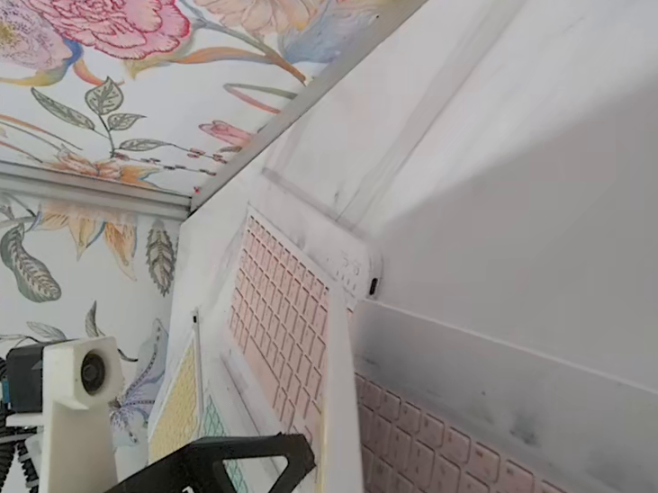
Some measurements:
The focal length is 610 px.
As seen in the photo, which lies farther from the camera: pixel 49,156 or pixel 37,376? The more distant is pixel 49,156.
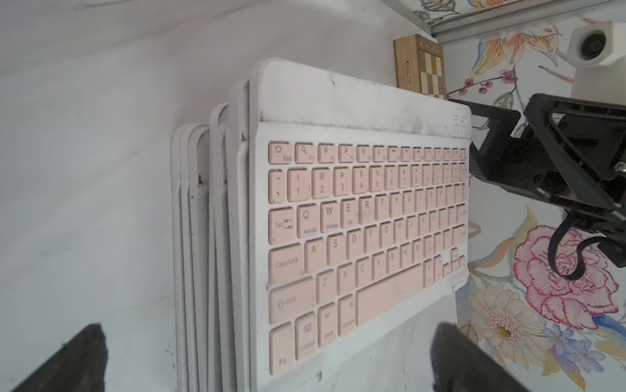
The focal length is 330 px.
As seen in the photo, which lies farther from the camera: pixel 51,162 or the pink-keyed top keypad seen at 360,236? The more distant is the pink-keyed top keypad seen at 360,236.
